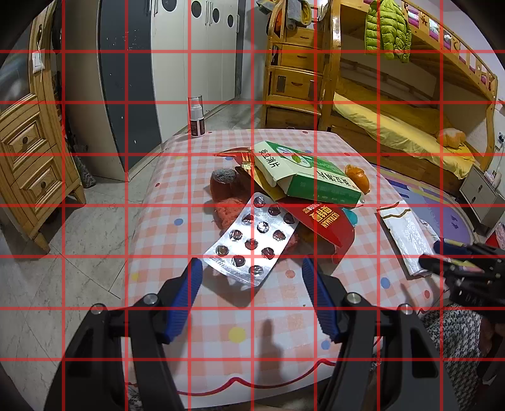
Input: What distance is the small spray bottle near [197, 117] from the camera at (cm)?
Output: Depth: 37.9 cm.
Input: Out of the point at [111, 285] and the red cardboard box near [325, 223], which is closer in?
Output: Pretty sure it's the red cardboard box near [325, 223].
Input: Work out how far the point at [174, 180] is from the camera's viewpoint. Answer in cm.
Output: 28.7 cm or so.
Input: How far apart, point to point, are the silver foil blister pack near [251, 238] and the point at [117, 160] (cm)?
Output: It's about 106.7 cm.
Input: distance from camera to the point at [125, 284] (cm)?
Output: 17.1 cm.
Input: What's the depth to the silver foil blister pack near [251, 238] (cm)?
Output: Its depth is about 18.4 cm.
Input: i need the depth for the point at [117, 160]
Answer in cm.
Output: 86.9 cm from the camera.
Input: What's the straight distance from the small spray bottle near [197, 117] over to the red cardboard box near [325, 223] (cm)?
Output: My estimate is 35.1 cm.
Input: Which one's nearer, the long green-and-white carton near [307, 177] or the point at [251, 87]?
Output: Closer: the long green-and-white carton near [307, 177]
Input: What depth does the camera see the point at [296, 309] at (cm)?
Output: Maybe 15.8 cm.
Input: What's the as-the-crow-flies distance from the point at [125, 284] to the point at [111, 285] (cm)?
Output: About 57.8 cm.
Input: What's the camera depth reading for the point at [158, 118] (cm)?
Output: That's 107.0 cm.
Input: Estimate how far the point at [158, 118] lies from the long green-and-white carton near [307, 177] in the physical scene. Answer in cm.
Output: Around 125.4 cm, point to point.
